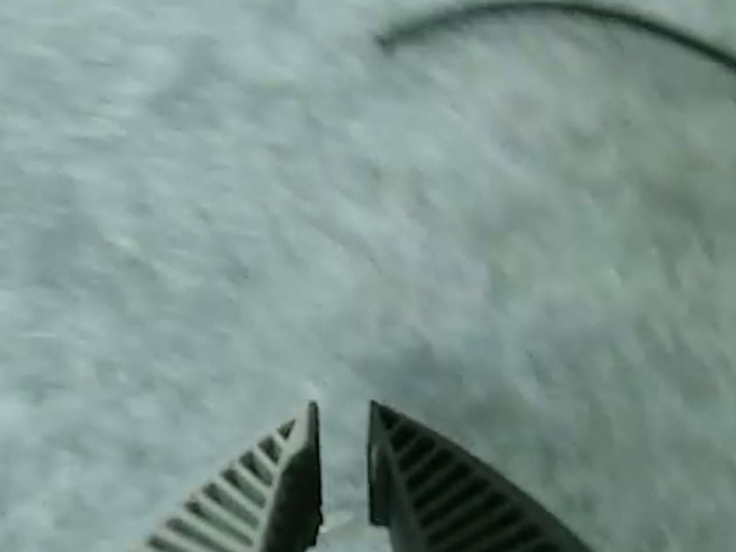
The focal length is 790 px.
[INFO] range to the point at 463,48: 17.2 centimetres.
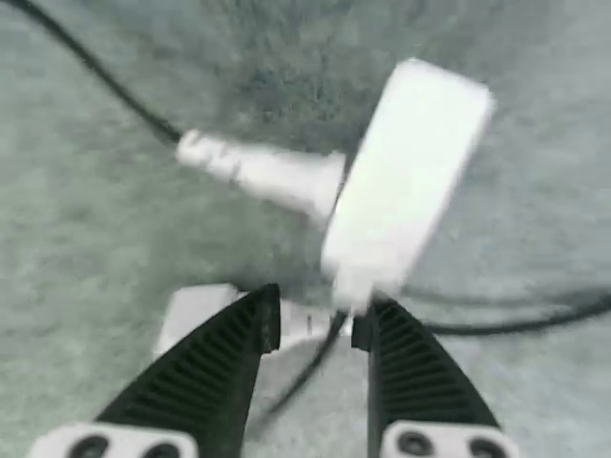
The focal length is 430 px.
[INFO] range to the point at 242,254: 14.1 centimetres.
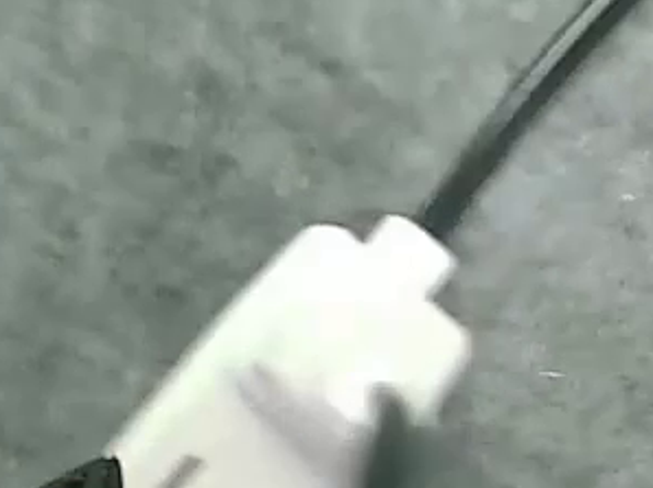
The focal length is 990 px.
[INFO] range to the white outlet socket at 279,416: 13.4 centimetres.
